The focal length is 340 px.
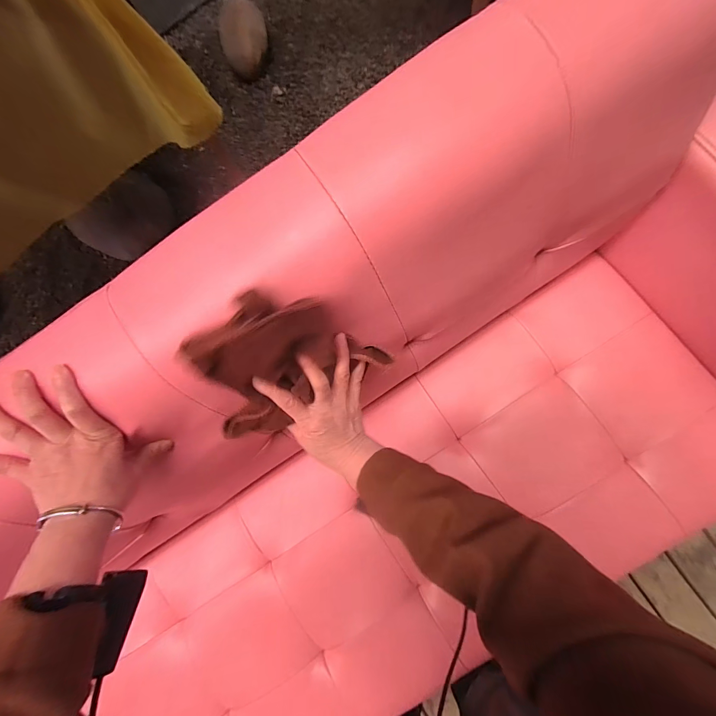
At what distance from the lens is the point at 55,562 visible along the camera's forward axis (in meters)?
0.247

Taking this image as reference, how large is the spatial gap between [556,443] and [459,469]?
178mm

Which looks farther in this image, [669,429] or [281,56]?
[281,56]

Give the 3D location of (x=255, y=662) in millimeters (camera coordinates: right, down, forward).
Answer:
(-200, 595, 656)

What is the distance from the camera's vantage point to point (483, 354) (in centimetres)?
63.8

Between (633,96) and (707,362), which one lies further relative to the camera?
(707,362)

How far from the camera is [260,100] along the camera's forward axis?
3.778 ft

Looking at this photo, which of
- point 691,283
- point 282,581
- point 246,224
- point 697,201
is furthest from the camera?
point 282,581

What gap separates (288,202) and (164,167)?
3.537ft

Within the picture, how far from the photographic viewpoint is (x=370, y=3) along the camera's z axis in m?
1.127

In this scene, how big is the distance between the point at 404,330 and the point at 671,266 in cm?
50.0

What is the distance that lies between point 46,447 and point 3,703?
178mm

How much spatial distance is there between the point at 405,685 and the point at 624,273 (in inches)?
34.19

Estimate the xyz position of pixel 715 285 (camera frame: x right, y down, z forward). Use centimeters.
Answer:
(55.5, -11.3, 52.1)

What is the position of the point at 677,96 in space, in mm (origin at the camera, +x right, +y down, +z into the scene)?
(327, -268, 343)

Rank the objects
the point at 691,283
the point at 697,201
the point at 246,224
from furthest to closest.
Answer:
the point at 691,283 > the point at 697,201 > the point at 246,224

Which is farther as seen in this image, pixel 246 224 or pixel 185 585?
pixel 185 585

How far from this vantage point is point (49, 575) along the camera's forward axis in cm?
23.9

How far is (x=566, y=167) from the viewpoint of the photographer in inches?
13.41

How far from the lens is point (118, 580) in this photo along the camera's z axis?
285 millimetres

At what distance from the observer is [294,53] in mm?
1153

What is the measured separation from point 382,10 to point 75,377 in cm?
146.8

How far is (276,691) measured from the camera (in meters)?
0.647
